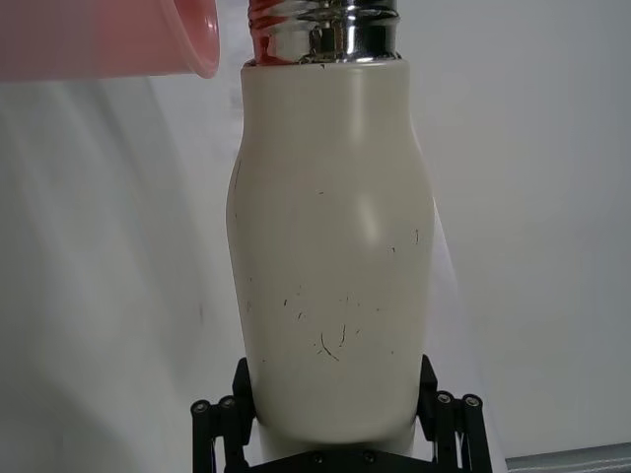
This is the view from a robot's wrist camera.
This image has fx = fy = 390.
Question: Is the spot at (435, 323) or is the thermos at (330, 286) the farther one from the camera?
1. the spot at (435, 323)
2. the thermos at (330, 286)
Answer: 1

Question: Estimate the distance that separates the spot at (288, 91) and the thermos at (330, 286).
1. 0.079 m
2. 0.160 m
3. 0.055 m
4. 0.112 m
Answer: 3

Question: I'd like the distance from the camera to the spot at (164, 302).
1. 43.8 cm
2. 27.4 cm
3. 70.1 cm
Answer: 2

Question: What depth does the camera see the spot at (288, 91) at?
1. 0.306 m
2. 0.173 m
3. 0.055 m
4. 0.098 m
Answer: 4

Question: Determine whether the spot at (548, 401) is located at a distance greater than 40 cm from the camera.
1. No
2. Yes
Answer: 2

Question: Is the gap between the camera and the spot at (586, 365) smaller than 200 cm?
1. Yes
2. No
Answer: 1

